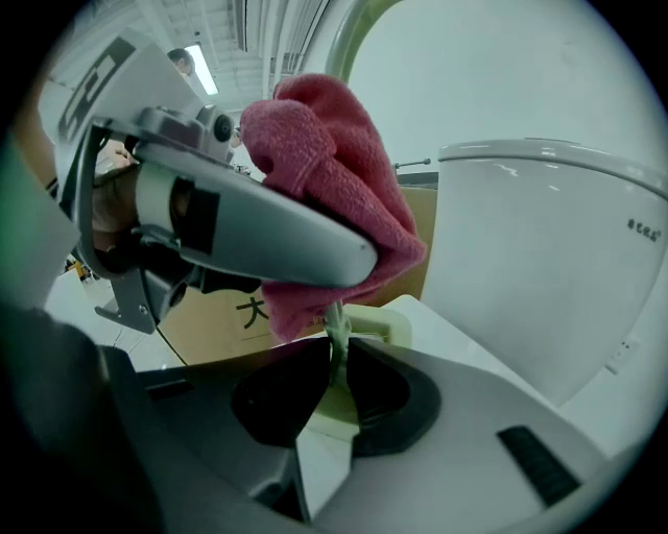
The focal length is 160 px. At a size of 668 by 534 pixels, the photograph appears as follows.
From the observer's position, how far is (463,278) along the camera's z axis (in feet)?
0.756

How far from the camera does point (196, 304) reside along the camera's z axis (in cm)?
27.0

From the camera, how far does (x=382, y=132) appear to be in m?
0.610

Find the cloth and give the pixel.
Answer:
(339, 199)

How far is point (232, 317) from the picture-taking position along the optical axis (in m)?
0.313

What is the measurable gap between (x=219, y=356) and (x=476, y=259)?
613 millimetres

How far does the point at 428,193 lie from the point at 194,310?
64.8 centimetres

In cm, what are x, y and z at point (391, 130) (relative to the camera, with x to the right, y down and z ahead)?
(25.7, -59.8, 55.0)

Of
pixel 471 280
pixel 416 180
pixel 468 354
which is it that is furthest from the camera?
pixel 416 180

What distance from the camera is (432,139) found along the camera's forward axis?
0.393 m

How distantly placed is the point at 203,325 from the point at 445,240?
552mm

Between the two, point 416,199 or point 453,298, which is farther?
point 416,199

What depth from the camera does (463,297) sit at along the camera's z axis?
0.235m

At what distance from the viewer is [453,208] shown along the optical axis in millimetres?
223

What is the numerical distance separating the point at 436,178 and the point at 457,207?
0.284 m

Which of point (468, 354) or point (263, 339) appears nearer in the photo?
point (468, 354)

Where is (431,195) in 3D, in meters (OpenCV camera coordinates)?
(0.274, -0.195, 0.380)

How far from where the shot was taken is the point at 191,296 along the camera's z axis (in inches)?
10.30
